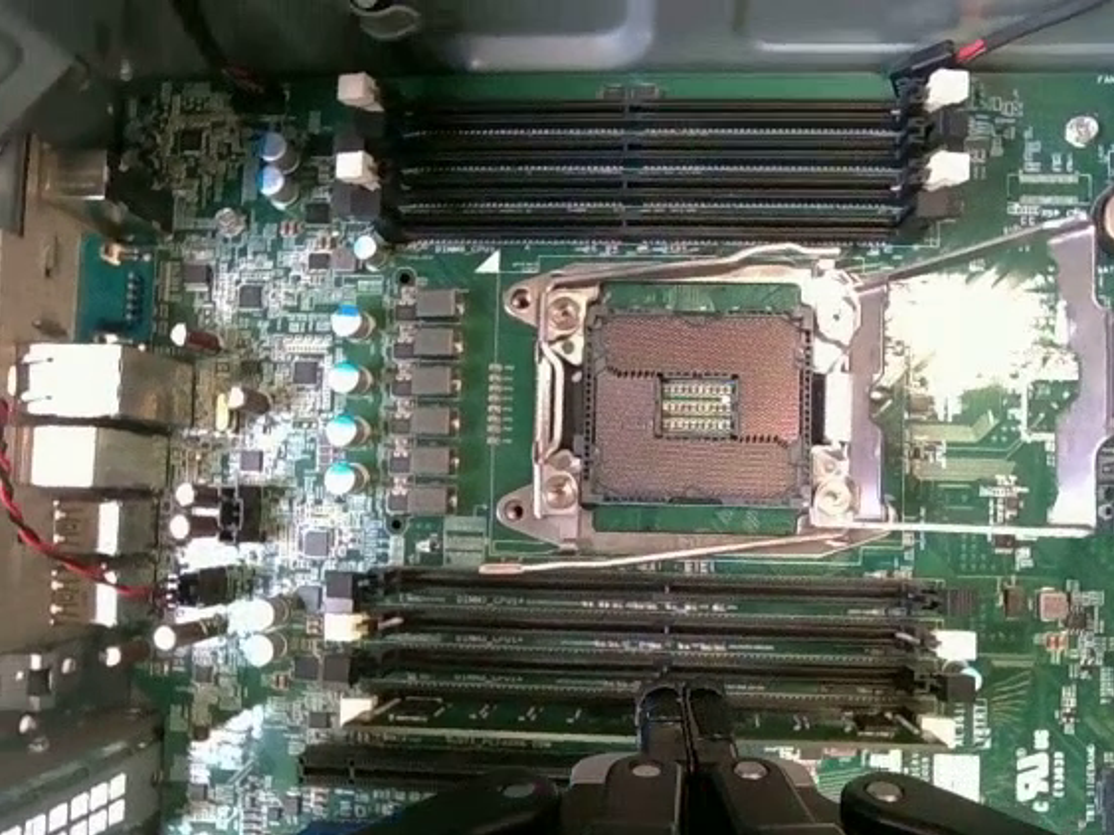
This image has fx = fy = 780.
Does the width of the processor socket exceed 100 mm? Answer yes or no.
no

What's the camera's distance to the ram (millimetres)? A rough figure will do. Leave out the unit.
197

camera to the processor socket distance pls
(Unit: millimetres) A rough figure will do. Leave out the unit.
203

